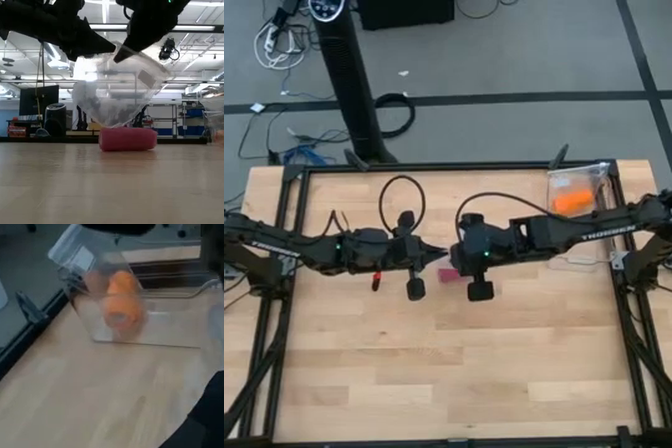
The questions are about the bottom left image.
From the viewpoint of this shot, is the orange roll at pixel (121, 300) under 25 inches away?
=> yes
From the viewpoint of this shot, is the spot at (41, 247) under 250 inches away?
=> yes
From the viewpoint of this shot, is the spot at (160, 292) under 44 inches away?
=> yes
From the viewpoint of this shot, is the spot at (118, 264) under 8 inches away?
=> no
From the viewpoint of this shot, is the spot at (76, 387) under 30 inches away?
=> yes
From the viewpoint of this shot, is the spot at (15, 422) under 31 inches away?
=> yes
